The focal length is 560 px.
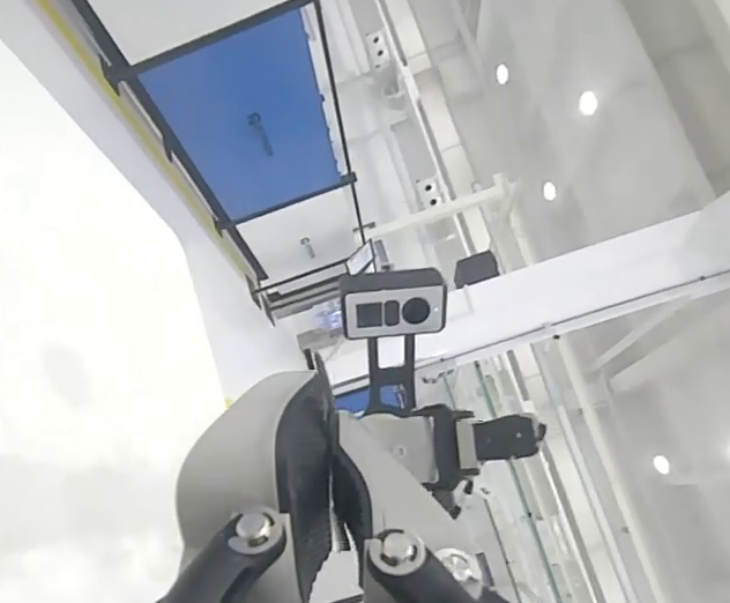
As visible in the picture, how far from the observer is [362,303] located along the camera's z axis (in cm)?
32.3

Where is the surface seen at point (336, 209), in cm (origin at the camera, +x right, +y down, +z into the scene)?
(-20.4, -60.2, 379.8)

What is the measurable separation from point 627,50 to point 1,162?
4.318 metres

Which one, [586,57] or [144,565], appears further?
[586,57]

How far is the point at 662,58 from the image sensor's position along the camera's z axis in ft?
12.357

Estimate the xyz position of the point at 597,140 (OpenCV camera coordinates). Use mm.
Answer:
(1706, -1142, 4353)

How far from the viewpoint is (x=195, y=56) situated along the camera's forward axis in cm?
241.2

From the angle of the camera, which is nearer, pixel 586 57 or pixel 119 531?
pixel 119 531

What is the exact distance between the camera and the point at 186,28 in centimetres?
229.3

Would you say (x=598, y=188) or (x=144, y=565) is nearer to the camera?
(x=144, y=565)

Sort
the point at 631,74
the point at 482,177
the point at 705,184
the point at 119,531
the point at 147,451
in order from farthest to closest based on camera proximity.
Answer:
the point at 482,177 > the point at 631,74 > the point at 705,184 > the point at 147,451 > the point at 119,531

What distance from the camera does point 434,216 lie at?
17.544 feet

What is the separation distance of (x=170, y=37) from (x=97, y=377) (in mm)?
2233

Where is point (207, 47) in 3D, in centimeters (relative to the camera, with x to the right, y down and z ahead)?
(-66.9, -103.1, 239.5)

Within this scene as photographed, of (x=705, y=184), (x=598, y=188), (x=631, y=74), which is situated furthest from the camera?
(x=598, y=188)

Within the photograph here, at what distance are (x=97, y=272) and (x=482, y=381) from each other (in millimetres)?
4986

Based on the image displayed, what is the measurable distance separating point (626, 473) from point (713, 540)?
3.033 ft

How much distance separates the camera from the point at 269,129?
2.912 meters

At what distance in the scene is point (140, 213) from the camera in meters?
0.675

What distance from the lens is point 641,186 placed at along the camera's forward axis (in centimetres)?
401.7

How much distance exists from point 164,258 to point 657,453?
15.191 feet

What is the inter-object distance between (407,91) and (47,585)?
5668mm

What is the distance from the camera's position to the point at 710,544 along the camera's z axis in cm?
380.7
